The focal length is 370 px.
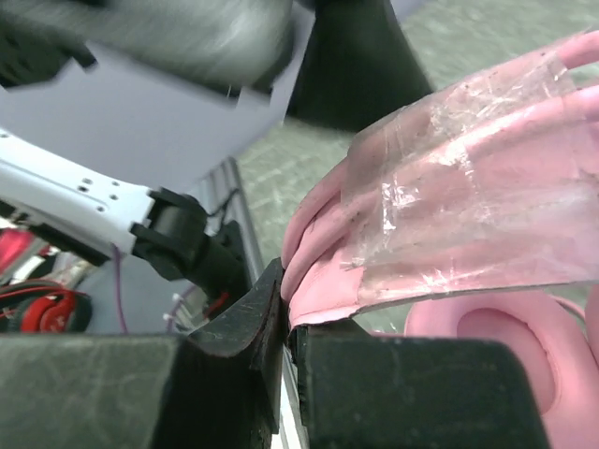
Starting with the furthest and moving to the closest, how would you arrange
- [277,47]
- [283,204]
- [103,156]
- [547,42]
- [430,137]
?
[103,156] > [283,204] > [547,42] > [430,137] > [277,47]

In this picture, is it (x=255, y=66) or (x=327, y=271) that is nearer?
(x=255, y=66)

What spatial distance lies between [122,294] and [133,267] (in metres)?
0.06

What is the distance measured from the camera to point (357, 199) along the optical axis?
0.294 feet

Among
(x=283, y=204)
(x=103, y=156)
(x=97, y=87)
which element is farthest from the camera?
(x=103, y=156)

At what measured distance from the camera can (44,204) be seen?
37.7cm

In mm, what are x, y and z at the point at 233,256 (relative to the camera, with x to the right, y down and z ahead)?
(-100, 47, 505)

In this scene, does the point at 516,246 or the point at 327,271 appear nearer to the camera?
the point at 516,246

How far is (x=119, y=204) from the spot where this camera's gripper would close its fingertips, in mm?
311

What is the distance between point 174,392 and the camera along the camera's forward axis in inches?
1.32

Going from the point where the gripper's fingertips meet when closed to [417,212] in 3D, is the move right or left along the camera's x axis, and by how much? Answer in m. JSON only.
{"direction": "right", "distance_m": 0.029}

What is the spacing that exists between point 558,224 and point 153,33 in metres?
0.09

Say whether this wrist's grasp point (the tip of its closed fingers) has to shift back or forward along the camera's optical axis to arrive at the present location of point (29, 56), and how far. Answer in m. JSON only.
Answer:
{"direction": "forward", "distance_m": 0.052}

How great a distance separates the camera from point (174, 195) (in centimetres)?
42.2

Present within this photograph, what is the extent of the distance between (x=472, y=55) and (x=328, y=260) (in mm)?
499

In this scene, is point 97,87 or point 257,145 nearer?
point 97,87

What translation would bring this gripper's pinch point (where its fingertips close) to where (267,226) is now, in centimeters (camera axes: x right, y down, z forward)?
(-5.1, -1.2, 38.6)

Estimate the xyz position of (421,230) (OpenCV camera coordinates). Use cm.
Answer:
(2.4, 0.2, 7.6)

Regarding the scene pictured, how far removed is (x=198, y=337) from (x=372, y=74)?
10.3 cm

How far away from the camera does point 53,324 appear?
60.5 cm

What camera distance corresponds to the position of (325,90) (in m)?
0.14

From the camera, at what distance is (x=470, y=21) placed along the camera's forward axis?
52.7 centimetres

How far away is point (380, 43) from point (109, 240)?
377mm

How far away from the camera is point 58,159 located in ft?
1.25

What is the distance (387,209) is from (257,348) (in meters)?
0.04

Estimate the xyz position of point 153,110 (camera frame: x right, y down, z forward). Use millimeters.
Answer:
(-264, -194, 635)

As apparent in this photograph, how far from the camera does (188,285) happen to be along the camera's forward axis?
22.19 inches
